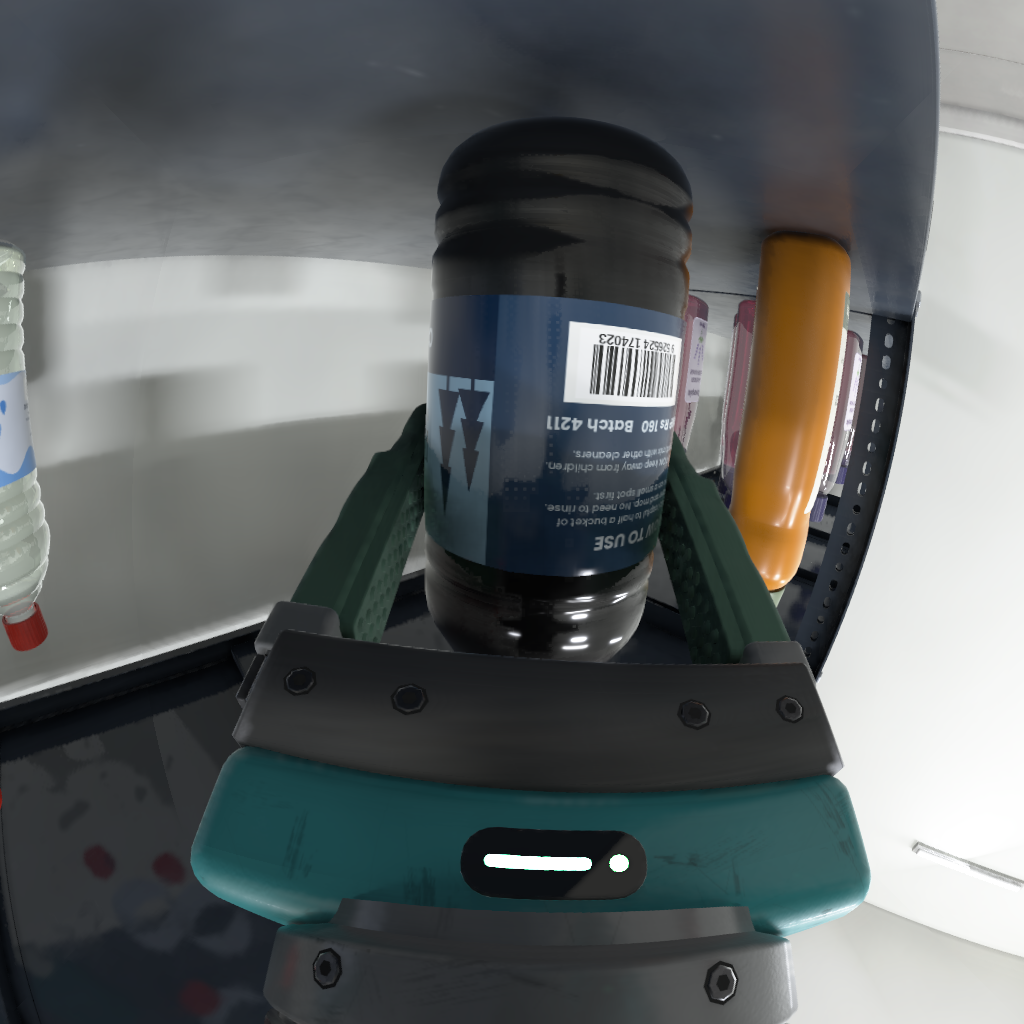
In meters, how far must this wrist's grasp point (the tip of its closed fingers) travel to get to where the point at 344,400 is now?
0.398

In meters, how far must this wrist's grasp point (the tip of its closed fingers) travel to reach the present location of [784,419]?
0.130

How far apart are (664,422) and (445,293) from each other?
0.057 meters

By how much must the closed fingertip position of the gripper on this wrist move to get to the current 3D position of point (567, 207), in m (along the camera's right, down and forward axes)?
(0.000, -0.031, -0.085)

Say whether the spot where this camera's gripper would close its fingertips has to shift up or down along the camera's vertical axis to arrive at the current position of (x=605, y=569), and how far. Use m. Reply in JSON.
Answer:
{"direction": "down", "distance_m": 0.041}

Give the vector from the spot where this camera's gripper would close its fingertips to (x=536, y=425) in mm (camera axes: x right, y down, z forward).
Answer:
(-6, 10, -70)

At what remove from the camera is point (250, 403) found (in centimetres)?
42.2

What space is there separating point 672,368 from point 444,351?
0.052 metres

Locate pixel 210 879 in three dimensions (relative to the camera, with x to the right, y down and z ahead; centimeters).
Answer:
(-3.2, 3.9, 3.4)

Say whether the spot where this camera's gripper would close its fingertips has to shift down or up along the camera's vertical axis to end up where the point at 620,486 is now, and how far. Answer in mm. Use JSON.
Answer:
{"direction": "down", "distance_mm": 22}

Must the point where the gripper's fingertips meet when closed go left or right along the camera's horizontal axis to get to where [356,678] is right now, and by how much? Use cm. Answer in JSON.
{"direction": "left", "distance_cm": 3.2}

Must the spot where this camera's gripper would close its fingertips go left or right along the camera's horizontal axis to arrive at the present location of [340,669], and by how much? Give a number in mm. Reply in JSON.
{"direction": "left", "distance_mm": 34}

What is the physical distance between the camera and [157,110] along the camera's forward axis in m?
0.080

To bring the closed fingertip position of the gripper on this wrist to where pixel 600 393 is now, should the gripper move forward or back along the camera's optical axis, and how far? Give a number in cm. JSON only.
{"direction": "back", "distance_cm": 7.2}

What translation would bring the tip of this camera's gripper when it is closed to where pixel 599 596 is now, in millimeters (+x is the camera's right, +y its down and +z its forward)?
(9, 47, -54)

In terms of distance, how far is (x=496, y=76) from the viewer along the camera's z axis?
0.303ft

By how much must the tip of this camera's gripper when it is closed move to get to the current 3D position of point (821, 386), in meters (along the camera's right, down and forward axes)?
(0.138, -0.033, 0.029)

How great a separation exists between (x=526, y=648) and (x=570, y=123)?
0.118 metres

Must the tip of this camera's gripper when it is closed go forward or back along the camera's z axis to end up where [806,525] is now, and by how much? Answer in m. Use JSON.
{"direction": "forward", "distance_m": 0.073}

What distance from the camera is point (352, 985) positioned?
2.3 centimetres
